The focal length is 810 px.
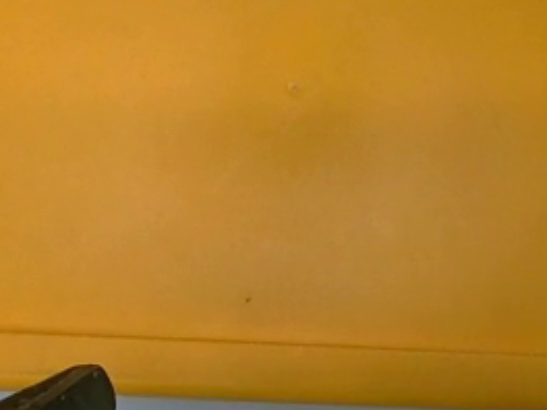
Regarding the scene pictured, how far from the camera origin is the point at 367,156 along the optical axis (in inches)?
8.33

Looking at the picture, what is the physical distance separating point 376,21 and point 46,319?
0.375ft

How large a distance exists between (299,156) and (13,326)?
0.08 meters

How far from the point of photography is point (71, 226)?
0.706 feet

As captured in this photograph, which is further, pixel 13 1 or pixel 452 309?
pixel 13 1

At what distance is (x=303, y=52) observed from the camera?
0.712 feet

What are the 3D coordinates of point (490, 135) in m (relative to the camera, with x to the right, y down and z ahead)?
(0.057, -0.018, 0.209)

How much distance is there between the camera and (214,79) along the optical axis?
0.22m

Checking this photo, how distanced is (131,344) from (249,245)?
0.127 feet

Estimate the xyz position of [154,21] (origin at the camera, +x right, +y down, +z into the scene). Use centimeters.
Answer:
(-3.0, -4.7, 22.2)

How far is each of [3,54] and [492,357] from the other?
148 mm

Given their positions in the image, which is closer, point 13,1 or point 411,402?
point 411,402

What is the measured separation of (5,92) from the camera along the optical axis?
22.2 cm

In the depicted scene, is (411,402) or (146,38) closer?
(411,402)

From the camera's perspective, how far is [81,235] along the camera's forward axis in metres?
0.21

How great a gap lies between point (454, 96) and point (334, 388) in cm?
8.2

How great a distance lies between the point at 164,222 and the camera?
0.700ft

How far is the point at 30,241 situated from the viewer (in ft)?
0.71

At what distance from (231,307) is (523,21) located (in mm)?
107

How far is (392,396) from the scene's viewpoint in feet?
0.65

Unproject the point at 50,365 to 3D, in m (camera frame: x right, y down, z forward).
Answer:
(-0.055, 0.040, 0.208)
